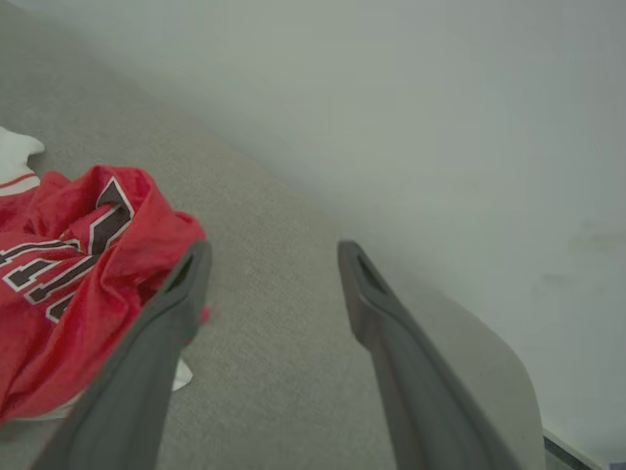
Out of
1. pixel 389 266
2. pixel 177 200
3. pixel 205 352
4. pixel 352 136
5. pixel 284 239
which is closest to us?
pixel 205 352

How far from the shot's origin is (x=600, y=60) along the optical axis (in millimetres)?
373

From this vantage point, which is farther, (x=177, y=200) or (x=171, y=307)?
(x=177, y=200)

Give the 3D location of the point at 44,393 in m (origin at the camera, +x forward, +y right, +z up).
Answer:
(0.142, -0.137, -0.082)

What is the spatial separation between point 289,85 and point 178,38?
21.7 cm

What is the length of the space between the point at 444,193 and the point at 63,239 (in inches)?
19.90

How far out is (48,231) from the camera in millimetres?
192

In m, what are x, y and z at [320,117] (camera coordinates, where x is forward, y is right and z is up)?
(0.517, 0.011, 0.191)

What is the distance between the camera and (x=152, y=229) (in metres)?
0.195

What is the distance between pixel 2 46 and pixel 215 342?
43.8 centimetres

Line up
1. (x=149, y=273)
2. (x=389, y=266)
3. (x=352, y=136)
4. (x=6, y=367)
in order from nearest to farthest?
(x=6, y=367)
(x=149, y=273)
(x=389, y=266)
(x=352, y=136)

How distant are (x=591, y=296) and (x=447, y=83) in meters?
0.415

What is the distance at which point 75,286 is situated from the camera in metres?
0.176

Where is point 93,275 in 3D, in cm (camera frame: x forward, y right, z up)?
(17.4, -13.1, -2.4)

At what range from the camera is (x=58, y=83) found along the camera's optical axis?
0.326 m

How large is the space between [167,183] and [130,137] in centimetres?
7.7

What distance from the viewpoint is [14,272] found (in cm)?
15.3

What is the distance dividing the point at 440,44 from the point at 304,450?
0.466m

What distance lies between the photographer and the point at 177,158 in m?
0.347

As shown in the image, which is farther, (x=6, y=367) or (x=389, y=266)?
(x=389, y=266)

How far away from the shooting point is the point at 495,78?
41.6 cm

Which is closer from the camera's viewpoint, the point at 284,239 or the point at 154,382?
the point at 154,382

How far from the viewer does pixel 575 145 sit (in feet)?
1.413
